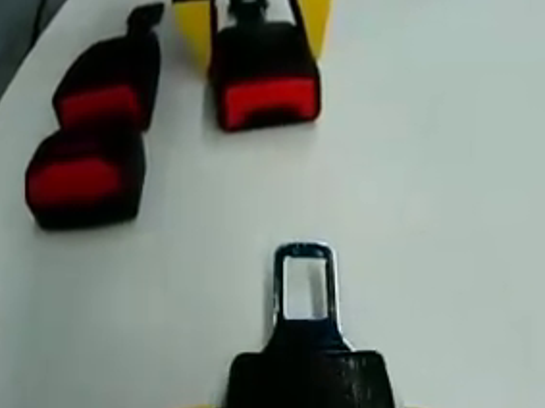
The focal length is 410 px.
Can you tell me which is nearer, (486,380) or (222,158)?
(486,380)

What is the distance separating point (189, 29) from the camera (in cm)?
21.3

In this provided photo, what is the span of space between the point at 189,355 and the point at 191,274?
34 millimetres

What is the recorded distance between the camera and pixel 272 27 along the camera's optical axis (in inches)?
8.75

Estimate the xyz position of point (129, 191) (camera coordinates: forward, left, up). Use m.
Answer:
(0.166, 0.060, 0.005)

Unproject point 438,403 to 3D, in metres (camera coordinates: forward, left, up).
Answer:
(0.127, -0.059, -0.072)

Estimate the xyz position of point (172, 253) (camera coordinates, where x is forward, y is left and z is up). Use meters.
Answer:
(0.168, 0.042, -0.020)

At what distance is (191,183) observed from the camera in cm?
19.0

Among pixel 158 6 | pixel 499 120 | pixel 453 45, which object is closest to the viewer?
pixel 499 120

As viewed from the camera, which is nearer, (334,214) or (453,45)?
(334,214)

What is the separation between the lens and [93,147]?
0.541 ft

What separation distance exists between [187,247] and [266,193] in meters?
0.043

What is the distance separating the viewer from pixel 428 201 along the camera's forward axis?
0.179 meters

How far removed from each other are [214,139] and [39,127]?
11.7cm

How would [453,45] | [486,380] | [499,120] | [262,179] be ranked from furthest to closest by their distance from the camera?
[453,45]
[499,120]
[262,179]
[486,380]

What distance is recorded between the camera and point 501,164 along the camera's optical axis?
19.1 centimetres

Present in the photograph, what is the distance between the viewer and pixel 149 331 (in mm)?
148

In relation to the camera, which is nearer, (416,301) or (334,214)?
(416,301)

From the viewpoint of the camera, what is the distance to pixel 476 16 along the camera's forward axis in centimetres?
29.0

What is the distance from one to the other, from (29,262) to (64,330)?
0.042 m

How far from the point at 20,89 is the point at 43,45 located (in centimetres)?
6.1

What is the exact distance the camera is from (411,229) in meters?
0.170

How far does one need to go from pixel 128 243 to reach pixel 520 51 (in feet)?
0.996
